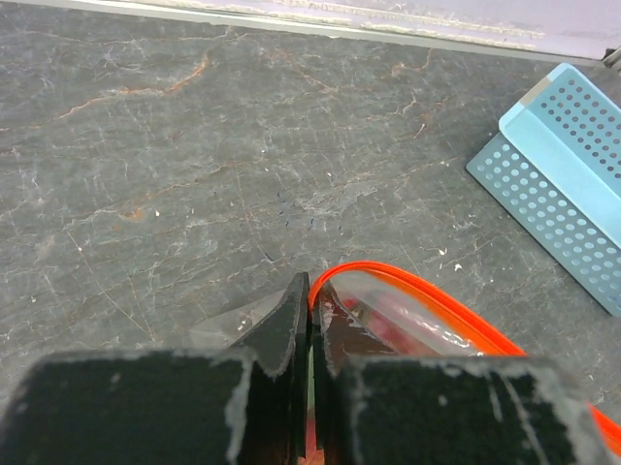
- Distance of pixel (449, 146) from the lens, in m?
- 0.509 m
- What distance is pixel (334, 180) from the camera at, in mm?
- 436 mm
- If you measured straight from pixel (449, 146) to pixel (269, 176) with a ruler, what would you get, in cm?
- 25.5 cm
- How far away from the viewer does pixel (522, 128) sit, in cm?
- 56.1 cm
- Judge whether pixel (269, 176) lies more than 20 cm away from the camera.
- yes
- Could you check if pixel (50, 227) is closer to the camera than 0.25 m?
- no
